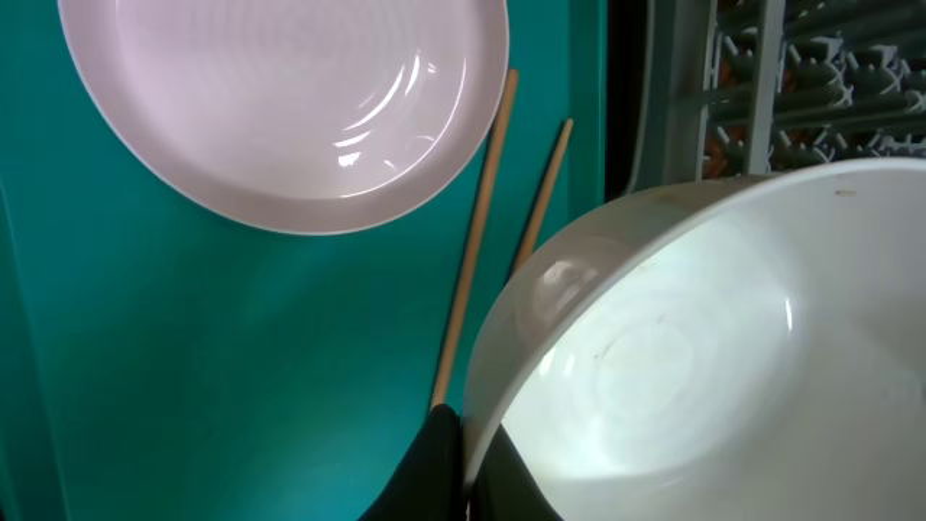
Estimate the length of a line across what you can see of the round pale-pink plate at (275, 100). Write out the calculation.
Physical span ≈ 17.1 cm
Edge pixels: (103, 117), (494, 117)
Span in pixels = 494 - 103 = 391 px
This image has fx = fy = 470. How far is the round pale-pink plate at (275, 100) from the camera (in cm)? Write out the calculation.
Distance = focal length · physical span / span in pixels = 470 · 17.1 / 391 = 20.6 cm
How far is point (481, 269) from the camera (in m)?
0.271
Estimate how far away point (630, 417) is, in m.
0.123
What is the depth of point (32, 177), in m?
0.201
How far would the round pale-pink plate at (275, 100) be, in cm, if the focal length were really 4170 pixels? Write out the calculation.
Distance = focal length · physical span / span in pixels = 4170 · 17.1 / 391 = 182.4 cm
